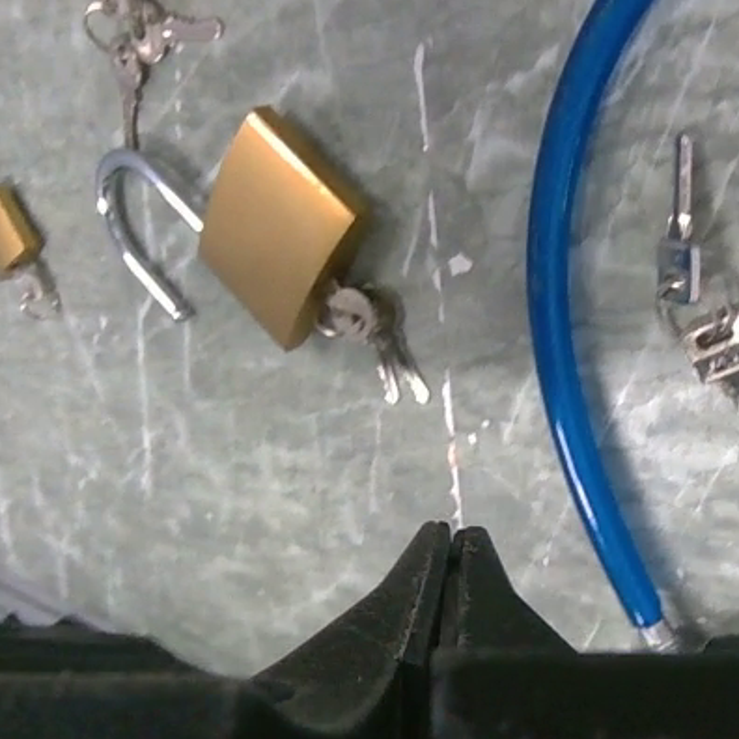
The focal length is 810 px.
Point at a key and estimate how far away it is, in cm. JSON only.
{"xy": [361, 310], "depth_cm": 26.9}
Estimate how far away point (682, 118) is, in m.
0.198
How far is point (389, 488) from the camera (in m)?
0.313
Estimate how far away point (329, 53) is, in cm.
24.5
